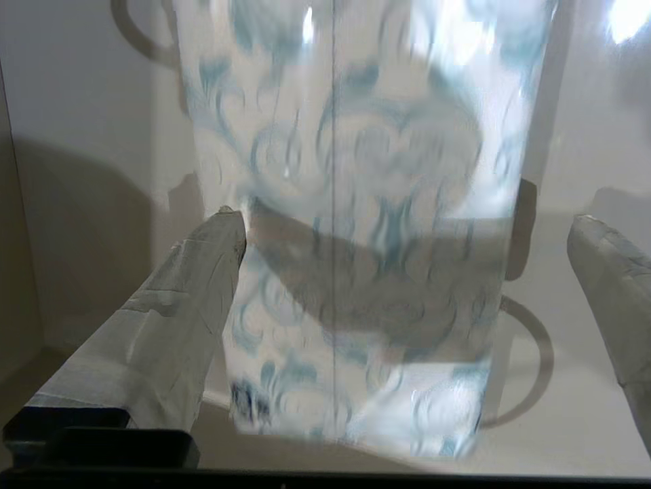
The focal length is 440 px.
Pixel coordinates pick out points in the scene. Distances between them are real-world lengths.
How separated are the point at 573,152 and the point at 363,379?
123 millimetres

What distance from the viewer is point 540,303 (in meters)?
0.198

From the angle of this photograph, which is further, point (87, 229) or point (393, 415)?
point (87, 229)

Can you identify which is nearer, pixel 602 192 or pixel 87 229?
pixel 602 192

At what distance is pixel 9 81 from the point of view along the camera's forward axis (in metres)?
0.195

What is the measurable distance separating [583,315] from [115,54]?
233mm

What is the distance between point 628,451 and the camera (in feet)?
0.711

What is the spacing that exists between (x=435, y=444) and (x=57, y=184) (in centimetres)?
20.5

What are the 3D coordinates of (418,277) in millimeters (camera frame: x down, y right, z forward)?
(12, 33, 153)

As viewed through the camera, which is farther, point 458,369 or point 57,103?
point 57,103

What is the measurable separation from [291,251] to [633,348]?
10.5 cm

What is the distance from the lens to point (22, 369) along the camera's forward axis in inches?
9.35

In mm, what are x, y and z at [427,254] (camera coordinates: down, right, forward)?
(3, 35, 149)

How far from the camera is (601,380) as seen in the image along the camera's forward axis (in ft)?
0.675

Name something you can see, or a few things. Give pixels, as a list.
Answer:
- pack [367, 204]

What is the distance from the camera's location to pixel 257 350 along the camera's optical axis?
0.568ft

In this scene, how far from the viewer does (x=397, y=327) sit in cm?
16.2

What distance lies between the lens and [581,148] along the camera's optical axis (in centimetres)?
16.7
